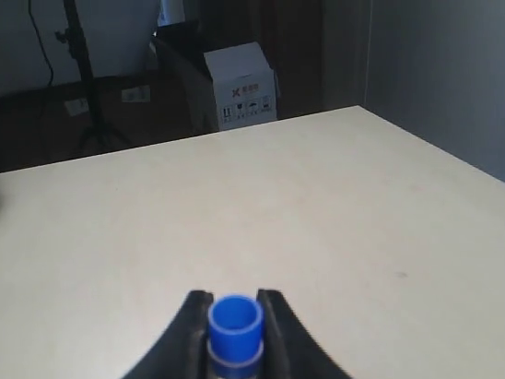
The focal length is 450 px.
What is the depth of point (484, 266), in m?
0.39
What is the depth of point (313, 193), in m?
0.53
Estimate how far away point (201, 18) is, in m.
2.08
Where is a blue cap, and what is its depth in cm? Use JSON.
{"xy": [235, 317], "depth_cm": 10.3}
